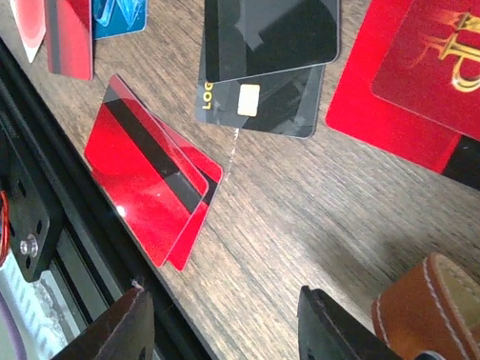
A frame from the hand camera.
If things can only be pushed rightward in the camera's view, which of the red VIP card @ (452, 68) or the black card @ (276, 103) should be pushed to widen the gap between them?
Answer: the red VIP card
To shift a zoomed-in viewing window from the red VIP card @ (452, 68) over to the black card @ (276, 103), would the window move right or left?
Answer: left
